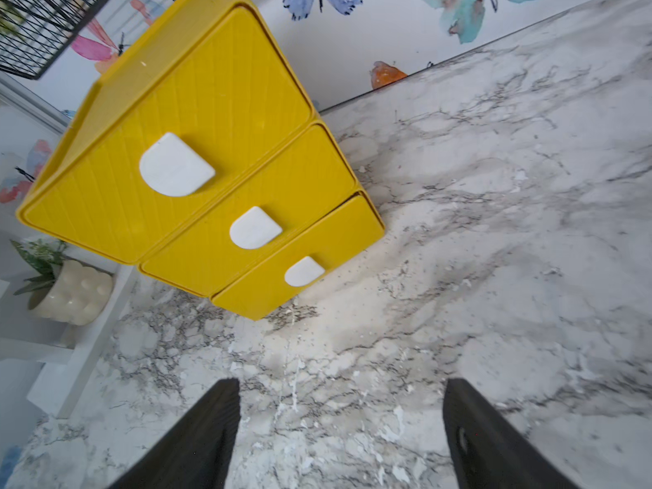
**How far in front of the tool tip does the drawer located at [349, 230] sit along the tool axis, ignoring sideways offset, in cm? Round it. Don't use digits.**
nineteen centimetres

**How far in front of the tool tip does the marble located at [539, 161] sit along the tool axis, ignoring sideways offset, in cm? Round it. Don't use digits.**
twenty centimetres

**Is the drawer located at [349, 230] positioned to the left or right of the gripper in this frame?**
right

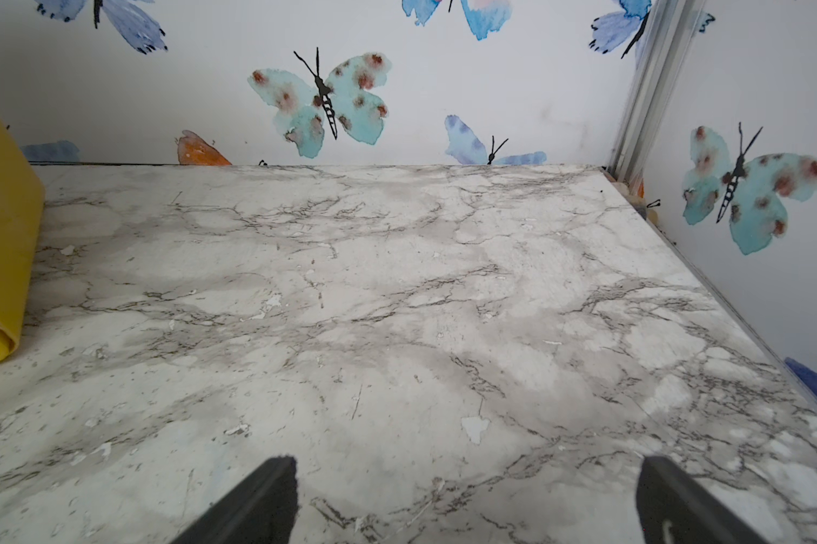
**How far in front of the tool tip does the marble located at [452, 332] sit along the tool axis, ignoring sideways offset, in cm? Round it. Don't use digits.**
fourteen centimetres

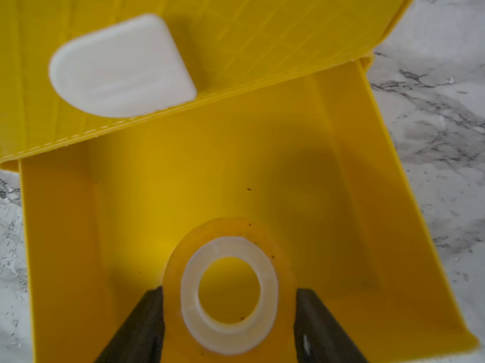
**How far in front of the tool tip does the marble located at [472, 72] sit along the tool axis, ignoring sideways offset, in cm? Round it. Don't use digits.**
twelve centimetres

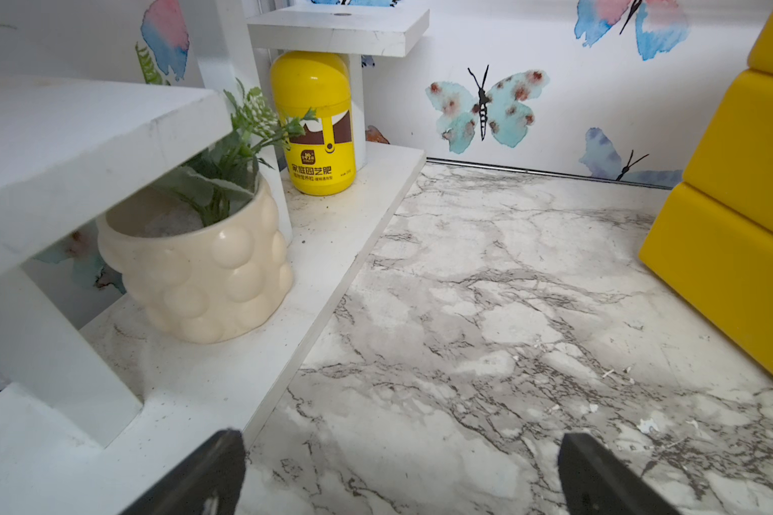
**How far in front of the tool tip does the marble located at [504, 334] sit along the tool axis, ignoring sideways offset, in cm? Round it. Don't use digits.**
fourteen centimetres

